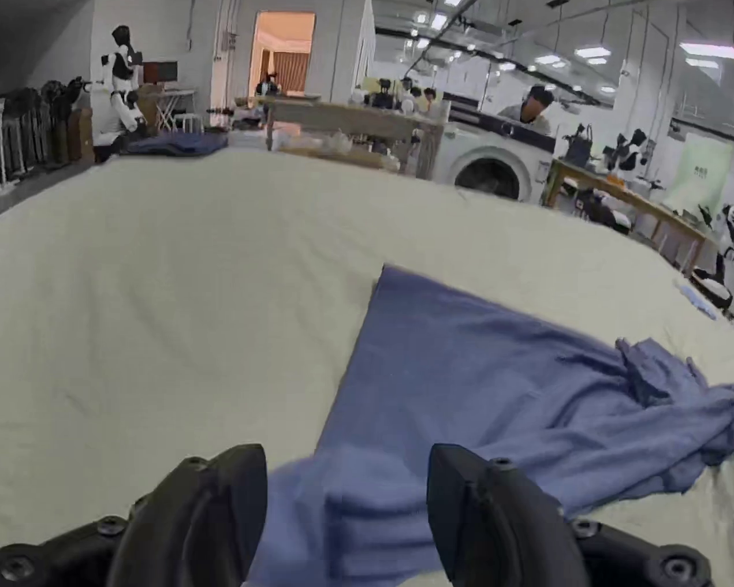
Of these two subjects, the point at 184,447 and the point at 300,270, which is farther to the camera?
the point at 300,270

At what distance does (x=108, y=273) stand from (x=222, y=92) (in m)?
6.375

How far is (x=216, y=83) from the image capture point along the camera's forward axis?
15.326 feet

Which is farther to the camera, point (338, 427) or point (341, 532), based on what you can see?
point (338, 427)

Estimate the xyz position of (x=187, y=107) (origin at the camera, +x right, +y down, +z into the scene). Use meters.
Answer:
(-2.886, -3.113, 4.337)

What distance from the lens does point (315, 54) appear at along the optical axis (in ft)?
16.199

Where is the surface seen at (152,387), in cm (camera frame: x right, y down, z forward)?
(-16.3, 7.2, 20.9)

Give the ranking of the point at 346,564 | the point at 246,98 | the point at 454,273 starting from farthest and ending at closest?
the point at 246,98
the point at 454,273
the point at 346,564

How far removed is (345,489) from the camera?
184 millimetres

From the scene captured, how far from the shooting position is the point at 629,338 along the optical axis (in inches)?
16.94

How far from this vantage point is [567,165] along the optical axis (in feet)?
4.714

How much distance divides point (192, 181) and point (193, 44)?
5961 millimetres

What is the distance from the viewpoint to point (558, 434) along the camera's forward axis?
0.848ft

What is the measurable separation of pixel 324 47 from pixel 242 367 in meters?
6.508

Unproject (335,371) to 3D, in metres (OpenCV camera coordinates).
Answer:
(-0.027, 0.067, 0.273)

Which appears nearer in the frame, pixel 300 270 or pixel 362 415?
pixel 362 415

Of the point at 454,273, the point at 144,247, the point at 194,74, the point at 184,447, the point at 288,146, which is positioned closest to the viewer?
the point at 184,447

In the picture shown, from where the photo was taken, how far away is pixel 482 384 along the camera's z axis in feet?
0.982

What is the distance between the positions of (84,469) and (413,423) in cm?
24.5

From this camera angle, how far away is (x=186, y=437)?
0.186m

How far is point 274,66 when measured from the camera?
5.153 meters

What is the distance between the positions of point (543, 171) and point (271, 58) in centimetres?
591.5

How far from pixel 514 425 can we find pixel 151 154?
0.992 meters
